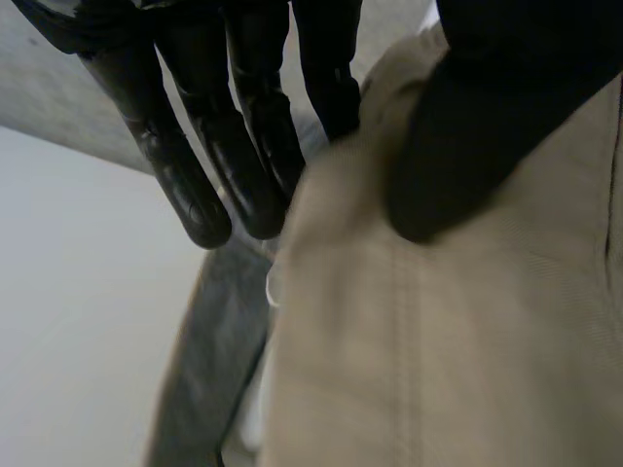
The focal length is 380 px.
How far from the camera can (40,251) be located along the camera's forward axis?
0.509 meters

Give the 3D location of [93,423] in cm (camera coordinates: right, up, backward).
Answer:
(-27.9, -23.9, -48.3)

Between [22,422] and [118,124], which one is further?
[118,124]

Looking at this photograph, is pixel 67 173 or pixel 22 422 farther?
pixel 67 173

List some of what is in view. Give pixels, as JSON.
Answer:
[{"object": "tan garment", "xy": [439, 370]}]

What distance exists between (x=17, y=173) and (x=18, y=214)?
0.059 m

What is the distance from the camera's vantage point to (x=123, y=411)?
49.9 centimetres

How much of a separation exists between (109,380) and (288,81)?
1.579ft

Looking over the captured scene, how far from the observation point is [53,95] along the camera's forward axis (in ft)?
1.686

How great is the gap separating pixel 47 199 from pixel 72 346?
0.202m

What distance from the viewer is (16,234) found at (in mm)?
501

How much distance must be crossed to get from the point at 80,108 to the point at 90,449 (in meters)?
0.450

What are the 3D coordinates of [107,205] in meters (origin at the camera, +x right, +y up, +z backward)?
(-0.293, 0.044, -0.543)

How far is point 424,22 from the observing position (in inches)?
20.91

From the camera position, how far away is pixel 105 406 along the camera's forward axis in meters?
0.494

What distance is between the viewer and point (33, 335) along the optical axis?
0.487 metres

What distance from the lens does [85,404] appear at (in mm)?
486
